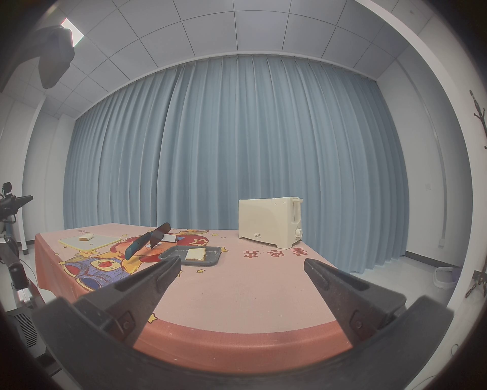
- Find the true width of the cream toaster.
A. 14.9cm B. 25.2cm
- A. 14.9cm
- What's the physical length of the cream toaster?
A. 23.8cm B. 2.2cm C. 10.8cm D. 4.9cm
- A. 23.8cm
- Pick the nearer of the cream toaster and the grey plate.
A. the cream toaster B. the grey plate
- B. the grey plate
